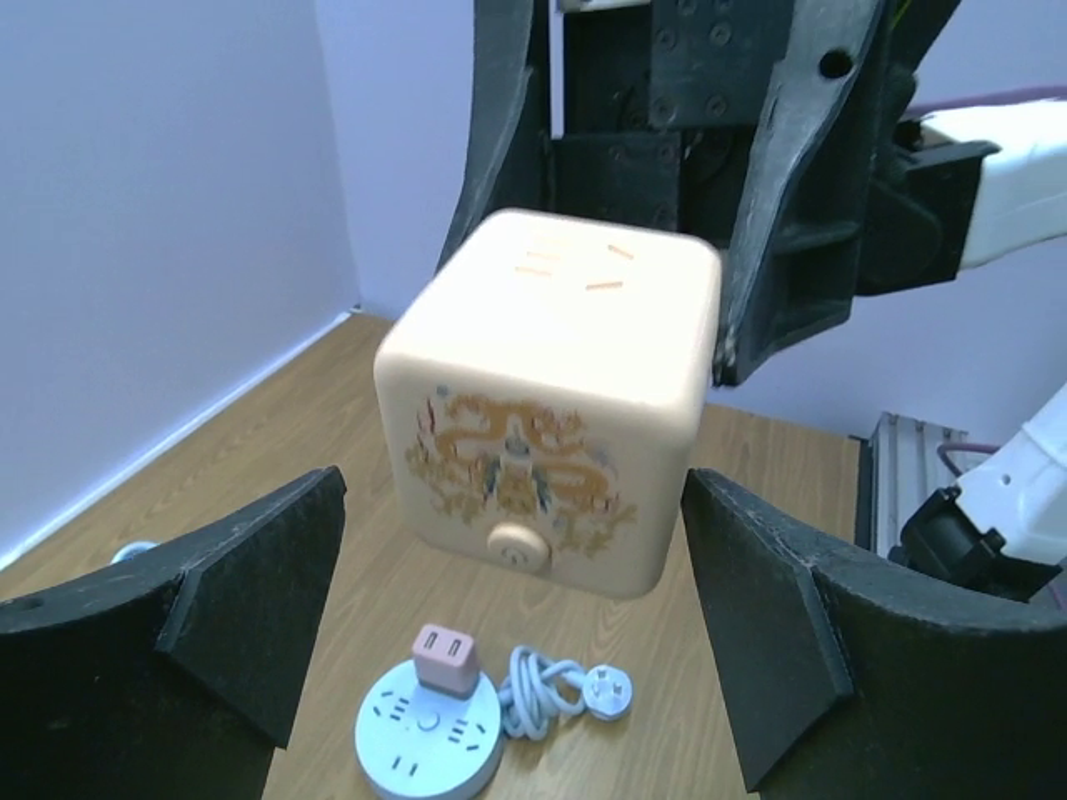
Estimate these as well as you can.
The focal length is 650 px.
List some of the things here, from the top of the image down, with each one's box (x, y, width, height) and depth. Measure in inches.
- small white object: [373, 210, 349, 388], 4.1 in
- small white object: [487, 522, 63, 51], 5.0 in
- pink cube plug: [412, 623, 68, 75], 17.2 in
- coiled white cable: [498, 645, 134, 95], 17.8 in
- white round power strip: [353, 660, 150, 140], 17.3 in
- small white object: [582, 665, 52, 57], 18.7 in

